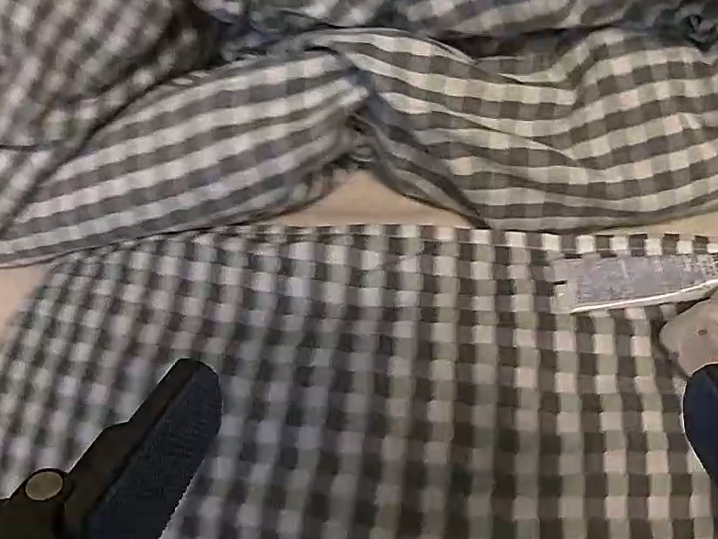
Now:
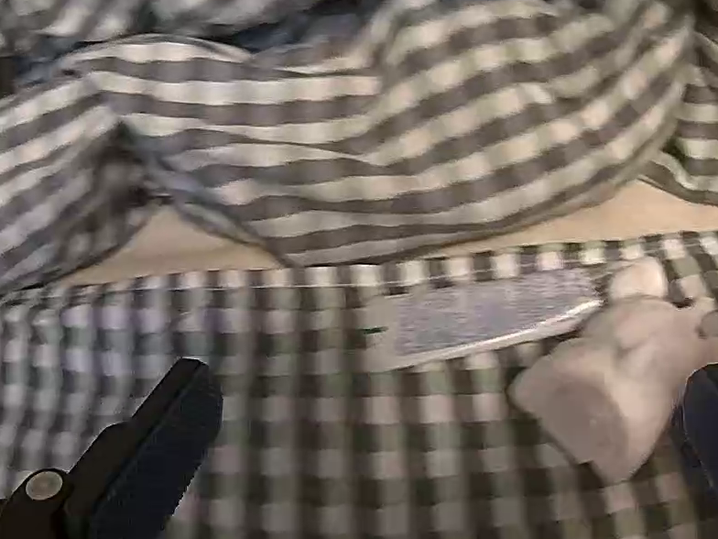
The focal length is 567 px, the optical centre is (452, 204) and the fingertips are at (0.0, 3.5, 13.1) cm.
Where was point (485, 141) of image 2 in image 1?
[653, 152]
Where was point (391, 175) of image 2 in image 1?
[585, 168]
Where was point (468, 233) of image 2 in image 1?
[628, 219]
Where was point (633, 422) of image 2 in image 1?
out of view
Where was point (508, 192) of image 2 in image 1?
[664, 192]
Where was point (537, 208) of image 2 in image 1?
[681, 206]
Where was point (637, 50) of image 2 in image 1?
out of view
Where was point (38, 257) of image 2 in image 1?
[266, 198]
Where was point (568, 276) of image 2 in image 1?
[699, 259]
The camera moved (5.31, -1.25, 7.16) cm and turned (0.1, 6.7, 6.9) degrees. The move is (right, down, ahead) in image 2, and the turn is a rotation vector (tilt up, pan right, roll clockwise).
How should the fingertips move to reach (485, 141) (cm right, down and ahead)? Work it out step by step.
In image 1: (653, 152)
Lens distortion: too large to triangulate
Depth ≈ 21.6 cm
Right of the camera = (x - centre x) * depth / focal length = (485 - 452) * 21.6 / 567 = 1.3 cm
Down from the camera = (y - centre y) * depth / focal length = (141 - 204) * 21.6 / 567 = -2.4 cm
Offset = (right, down, depth) - fingertips = (1.3, -2.4, 21.6) - (0.0, 3.5, 13.1) = (1.3, -5.9, 8.5) cm
Between the fingers? no
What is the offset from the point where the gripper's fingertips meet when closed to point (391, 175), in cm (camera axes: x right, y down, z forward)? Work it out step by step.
In image 1: (585, 168)
Lens distortion: small
Without the rotation = (585, 168) rotated by (-0.1, -6.7, -6.9) degrees = (512, 158)
Parallax in x = 512 - 391 = 121 px
Pixels from centre = 512 - 452 = 60 px
Depth = (focal length * move right - pixels from centre * move ahead) / parallax = (567 * 5.31 - 60 * 7.16) / 121 = (3010.77 - 429.6) / 121 = 2581.17 / 121 = 21.3 cm
Right of the camera = (x - centre x) * depth / focal length = (391 - 452) * 21.3 / 567 = -2.3 cm
Down from the camera = (y - centre y) * depth / focal length = (175 - 204) * 21.3 / 567 = -1.1 cm
Offset = (right, down, depth) - fingertips = (-2.3, -1.1, 21.3) - (0.0, 3.5, 13.1) = (-2.3, -4.6, 8.2) cm
Between the fingers? no
